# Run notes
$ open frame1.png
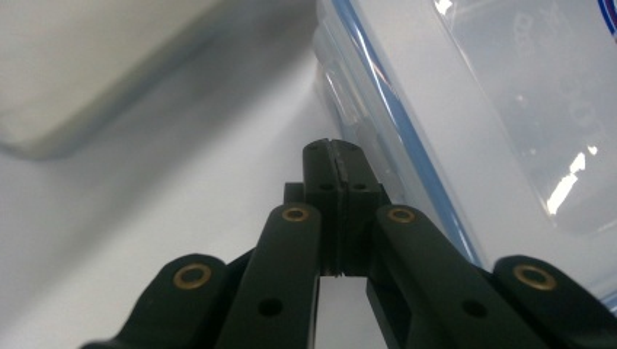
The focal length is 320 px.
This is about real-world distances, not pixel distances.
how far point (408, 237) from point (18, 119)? Approx. 15.4 centimeters.
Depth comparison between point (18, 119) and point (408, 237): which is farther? Point (18, 119).
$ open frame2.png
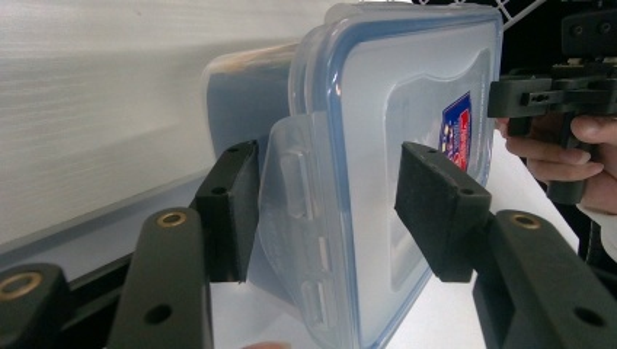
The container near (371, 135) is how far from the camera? Approx. 10.1 centimeters.
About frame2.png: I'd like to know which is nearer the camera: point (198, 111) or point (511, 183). Point (198, 111).
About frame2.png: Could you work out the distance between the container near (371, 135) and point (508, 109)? Approx. 15.0 centimeters.
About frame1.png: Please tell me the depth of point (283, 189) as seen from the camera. Approx. 14.4 centimeters.
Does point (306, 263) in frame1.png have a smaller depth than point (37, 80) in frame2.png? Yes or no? Yes.
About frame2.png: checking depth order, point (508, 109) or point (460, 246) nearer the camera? Point (460, 246).
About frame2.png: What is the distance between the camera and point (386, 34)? Approx. 9.8 centimeters.
